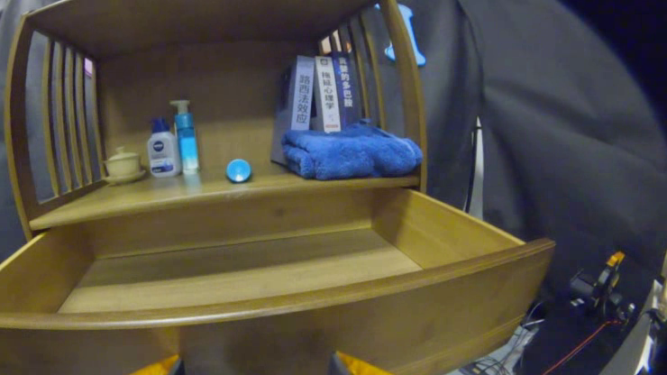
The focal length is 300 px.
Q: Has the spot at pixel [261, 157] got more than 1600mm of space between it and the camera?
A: no
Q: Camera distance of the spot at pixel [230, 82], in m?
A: 0.632m
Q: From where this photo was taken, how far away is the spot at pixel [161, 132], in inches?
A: 20.1in
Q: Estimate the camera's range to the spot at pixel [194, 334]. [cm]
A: 10.5cm
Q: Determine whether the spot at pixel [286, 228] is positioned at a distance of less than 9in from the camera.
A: no
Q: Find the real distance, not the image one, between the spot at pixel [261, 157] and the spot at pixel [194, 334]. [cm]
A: 61.2cm
